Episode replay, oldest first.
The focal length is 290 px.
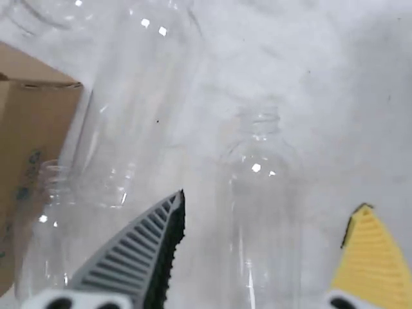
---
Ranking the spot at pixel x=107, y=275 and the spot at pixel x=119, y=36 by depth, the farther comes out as the spot at pixel x=119, y=36.
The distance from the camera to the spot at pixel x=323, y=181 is 16 centimetres.
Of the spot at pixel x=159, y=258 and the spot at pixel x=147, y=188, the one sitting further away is the spot at pixel x=147, y=188.
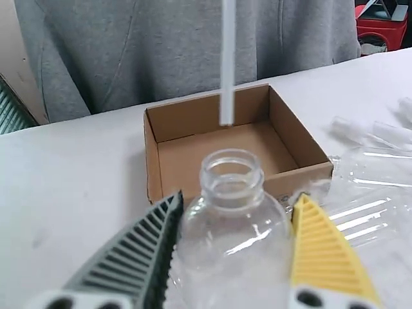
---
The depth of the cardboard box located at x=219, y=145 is 40 centimetres.
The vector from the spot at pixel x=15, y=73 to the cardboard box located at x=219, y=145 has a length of 125 centimetres.
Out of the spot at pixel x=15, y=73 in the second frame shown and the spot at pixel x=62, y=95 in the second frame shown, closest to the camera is the spot at pixel x=62, y=95 in the second frame shown.
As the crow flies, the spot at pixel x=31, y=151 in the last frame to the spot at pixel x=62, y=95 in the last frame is 10 centimetres.
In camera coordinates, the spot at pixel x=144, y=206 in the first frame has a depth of 18 centimetres.
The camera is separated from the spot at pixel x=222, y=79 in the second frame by 50 centimetres.
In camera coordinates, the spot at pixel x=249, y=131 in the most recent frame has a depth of 41 centimetres.
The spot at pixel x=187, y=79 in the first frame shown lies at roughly 16 centimetres from the camera.
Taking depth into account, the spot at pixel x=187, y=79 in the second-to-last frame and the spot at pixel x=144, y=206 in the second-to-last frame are 8 centimetres apart.
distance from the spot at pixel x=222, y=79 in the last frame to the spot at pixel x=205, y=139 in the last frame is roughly 14 centimetres
